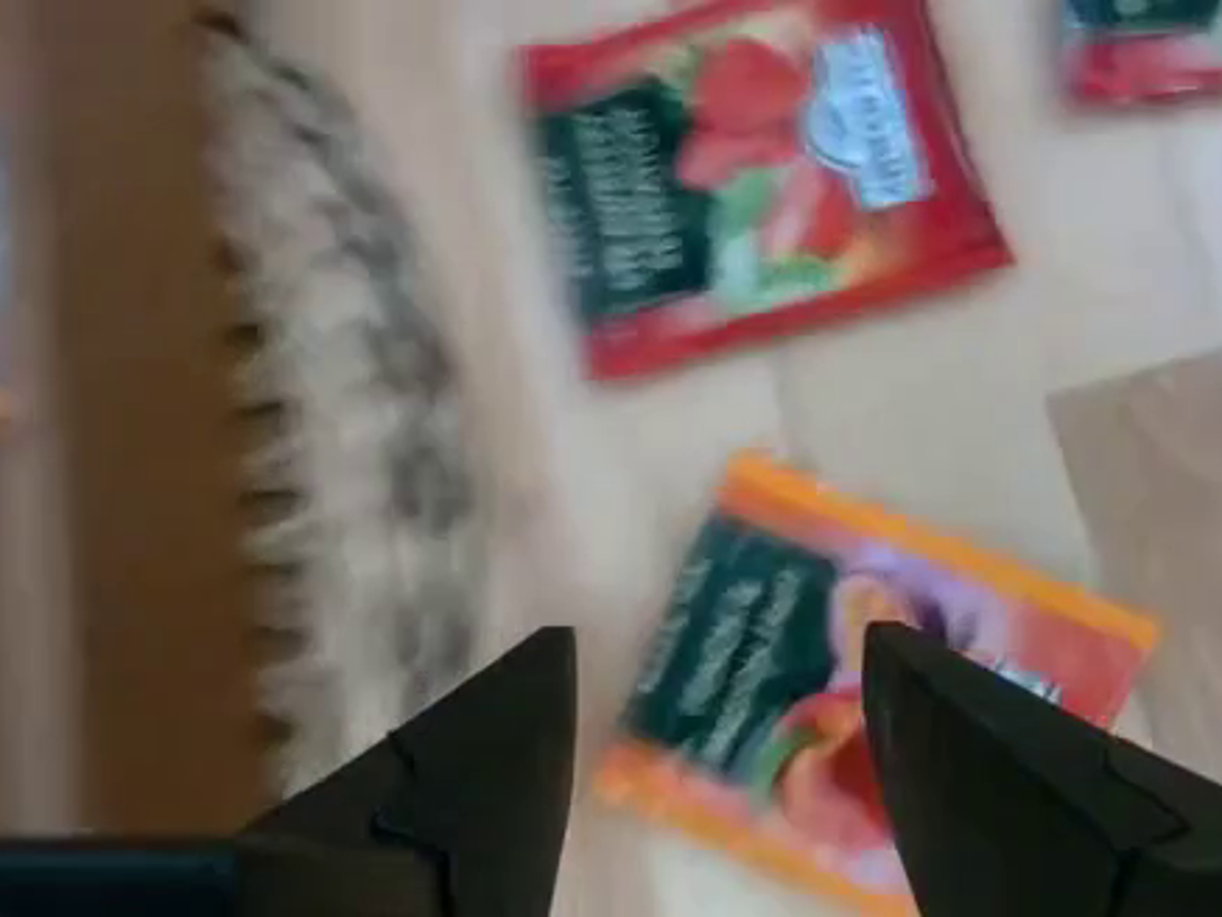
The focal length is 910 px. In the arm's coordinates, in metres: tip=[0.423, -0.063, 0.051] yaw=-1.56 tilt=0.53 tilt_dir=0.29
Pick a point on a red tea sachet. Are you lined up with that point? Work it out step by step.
Red tea sachet: pixel (764, 199)
Spot straight below the gripper: (747, 665)
Offset right in the picture: about 0.005 m
Offset up in the picture: about 0.080 m
Picture right, in the arm's axes = (cos(yaw), sin(yaw)) = (cos(-1.56), sin(-1.56)) = (0.011, -1.000)
Picture up, in the arm's axes = (-sin(yaw), cos(yaw)) = (1.000, 0.011)
Move = offset right * picture right + offset up * picture up = 0.005 * (0.011, -1.000) + 0.080 * (1.000, 0.011) = (0.080, -0.004) m
Goal = tip + move = (0.423, -0.063) + (0.080, -0.004) = (0.503, -0.067) m
Length of the move = sqrt(0.080^2 + (-0.004)^2) = 0.080 m
Lined up (within 0.02 m)? 0.080 >= 0.02, so no
